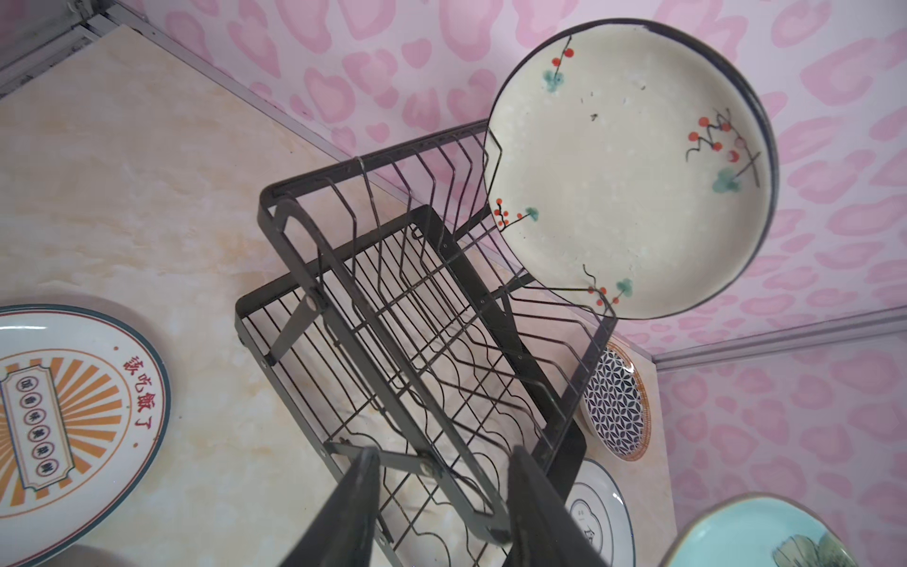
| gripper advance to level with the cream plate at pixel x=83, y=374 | 0.143 m |
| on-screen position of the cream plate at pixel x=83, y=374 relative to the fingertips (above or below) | above |
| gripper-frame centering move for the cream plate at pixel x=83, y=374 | 0.303 m left / 0.097 m down |
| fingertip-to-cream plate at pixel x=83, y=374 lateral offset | 0.303 m left |
